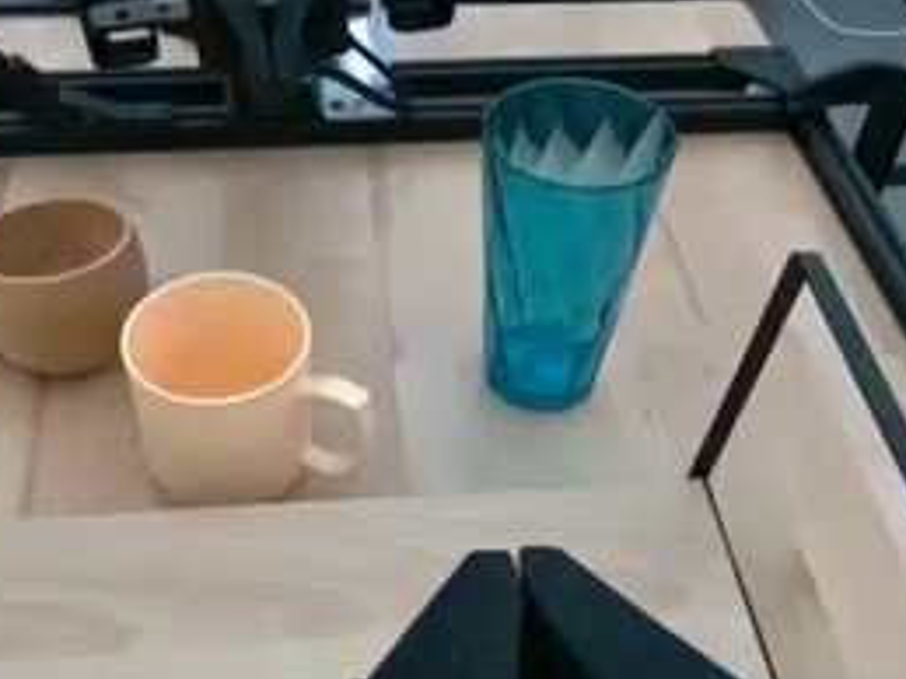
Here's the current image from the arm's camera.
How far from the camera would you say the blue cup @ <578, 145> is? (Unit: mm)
554mm
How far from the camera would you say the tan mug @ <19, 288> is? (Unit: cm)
56.4cm
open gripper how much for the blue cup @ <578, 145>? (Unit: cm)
7.2cm
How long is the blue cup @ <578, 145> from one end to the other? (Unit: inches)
6.4in
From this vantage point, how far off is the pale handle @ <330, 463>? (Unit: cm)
54.7cm
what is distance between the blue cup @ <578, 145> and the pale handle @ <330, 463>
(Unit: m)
0.197m
